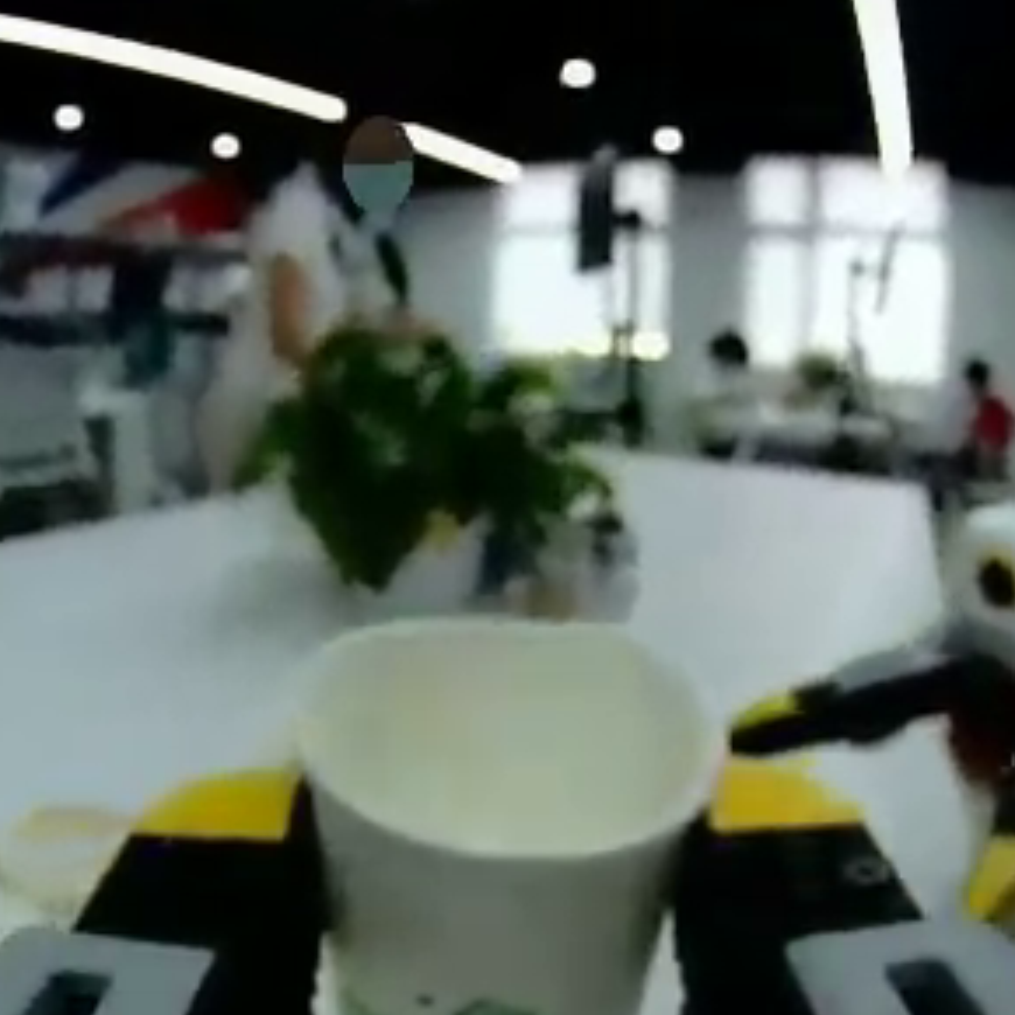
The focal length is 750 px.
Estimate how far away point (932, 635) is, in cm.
29.3
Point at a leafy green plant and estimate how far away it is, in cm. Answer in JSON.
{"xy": [400, 446], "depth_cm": 68.3}
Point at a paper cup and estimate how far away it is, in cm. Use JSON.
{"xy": [516, 922], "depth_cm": 7.6}
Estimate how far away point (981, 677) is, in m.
0.256
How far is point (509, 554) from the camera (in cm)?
80.2
